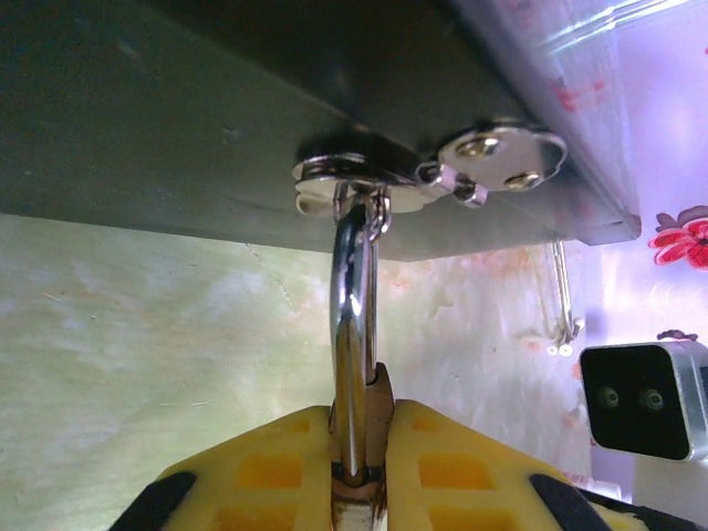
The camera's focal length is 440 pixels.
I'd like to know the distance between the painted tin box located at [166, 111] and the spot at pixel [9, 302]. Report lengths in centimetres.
5.7 centimetres or so.

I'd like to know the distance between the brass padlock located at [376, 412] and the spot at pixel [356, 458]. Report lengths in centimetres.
1.3 centimetres or so.

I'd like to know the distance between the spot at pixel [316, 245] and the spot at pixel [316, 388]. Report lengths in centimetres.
4.9 centimetres or so.

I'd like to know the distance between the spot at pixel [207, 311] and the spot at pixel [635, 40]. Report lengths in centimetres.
78.5 centimetres or so.

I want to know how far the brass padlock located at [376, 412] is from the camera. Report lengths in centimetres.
Looks like 8.2 centimetres.

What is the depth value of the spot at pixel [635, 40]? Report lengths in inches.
The spot at pixel [635, 40] sits about 25.4 inches away.

